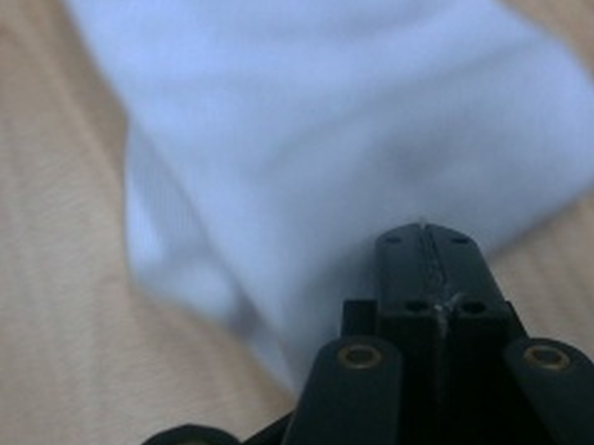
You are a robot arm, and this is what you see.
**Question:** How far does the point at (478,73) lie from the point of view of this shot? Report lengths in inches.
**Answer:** 4.1

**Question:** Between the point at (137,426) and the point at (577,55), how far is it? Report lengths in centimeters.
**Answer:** 12.7

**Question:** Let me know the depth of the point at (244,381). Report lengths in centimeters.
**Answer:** 10.4

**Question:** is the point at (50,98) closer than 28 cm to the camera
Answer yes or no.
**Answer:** yes

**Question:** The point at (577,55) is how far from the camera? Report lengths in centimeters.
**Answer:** 12.4

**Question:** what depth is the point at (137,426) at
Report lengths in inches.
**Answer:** 4.1

